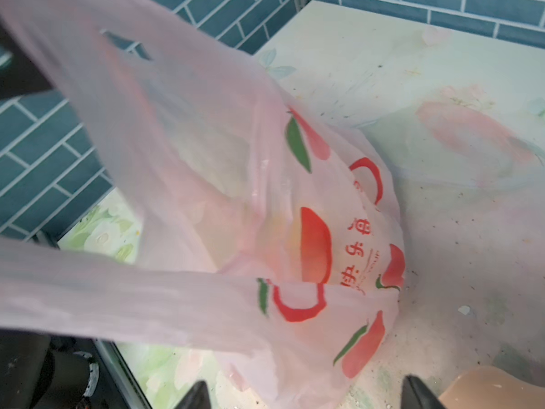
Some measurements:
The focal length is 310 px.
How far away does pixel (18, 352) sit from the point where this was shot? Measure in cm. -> Around 31.9 centimeters.
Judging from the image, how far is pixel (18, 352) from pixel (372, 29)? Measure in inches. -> Around 27.6 inches.
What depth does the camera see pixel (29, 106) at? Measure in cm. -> Around 52.1 centimeters.
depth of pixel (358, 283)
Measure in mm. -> Around 244 millimeters.
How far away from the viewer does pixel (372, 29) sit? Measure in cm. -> Around 60.3 centimeters.
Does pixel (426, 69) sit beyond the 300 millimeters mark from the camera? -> Yes.
